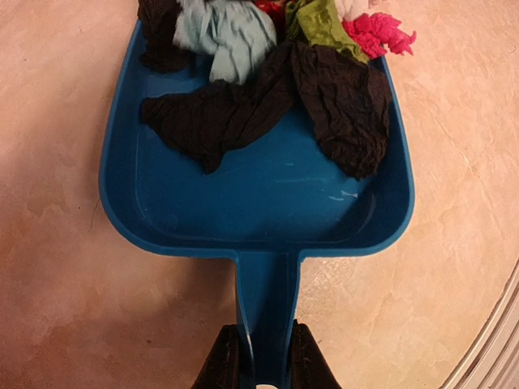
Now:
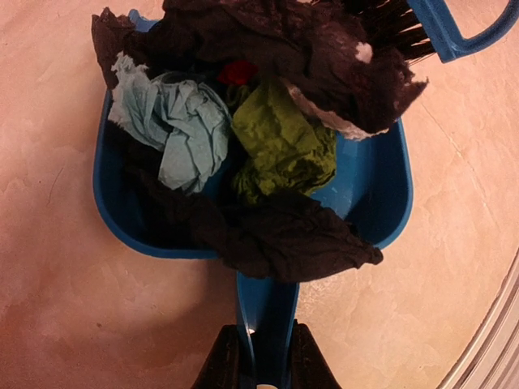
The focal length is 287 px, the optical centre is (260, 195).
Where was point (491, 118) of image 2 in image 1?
[500, 132]
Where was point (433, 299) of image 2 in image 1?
[444, 302]
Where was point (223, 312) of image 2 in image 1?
hidden
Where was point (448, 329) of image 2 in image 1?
[456, 328]
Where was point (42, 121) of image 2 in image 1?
[76, 145]
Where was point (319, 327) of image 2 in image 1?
[348, 331]
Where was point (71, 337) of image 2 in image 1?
[121, 354]
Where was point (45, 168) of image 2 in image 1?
[84, 194]
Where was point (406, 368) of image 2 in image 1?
[420, 363]
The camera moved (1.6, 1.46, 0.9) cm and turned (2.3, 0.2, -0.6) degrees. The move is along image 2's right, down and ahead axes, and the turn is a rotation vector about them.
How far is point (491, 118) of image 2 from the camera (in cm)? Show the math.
Match in image 1: (500, 132)
Lens distortion: too large to triangulate
Depth by eye ≈ 14.9 cm
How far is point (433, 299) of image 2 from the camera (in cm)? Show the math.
Match in image 1: (444, 302)
Lens distortion: too large to triangulate
Depth by eye ≈ 12.1 cm
